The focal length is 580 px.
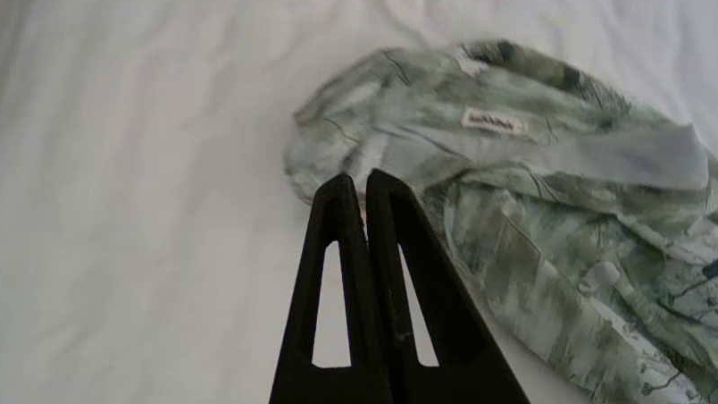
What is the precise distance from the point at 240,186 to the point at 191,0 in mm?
191

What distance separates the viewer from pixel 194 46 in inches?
20.64

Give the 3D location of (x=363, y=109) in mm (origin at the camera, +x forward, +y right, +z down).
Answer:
(471, 3, -75)

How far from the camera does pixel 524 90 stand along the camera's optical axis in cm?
51.5

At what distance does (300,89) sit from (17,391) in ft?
1.14

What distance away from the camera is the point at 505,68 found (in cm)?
51.4

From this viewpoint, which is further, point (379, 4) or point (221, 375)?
point (379, 4)

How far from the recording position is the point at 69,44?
50.2 centimetres

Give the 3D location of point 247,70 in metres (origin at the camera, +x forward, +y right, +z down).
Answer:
(0.527, -0.104, -0.122)

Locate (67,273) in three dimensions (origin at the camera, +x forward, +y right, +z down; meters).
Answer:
(0.451, -0.240, 0.058)

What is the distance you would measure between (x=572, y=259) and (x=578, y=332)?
0.199ft

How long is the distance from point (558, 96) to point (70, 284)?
44.7 centimetres

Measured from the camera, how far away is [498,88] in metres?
0.51

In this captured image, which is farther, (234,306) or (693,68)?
(693,68)

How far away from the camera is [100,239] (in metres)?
0.46

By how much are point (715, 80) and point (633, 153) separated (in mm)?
198

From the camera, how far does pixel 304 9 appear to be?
0.56 meters

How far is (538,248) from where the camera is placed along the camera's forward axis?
459mm

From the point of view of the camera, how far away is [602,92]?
0.53 m

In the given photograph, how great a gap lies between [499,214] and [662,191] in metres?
0.13
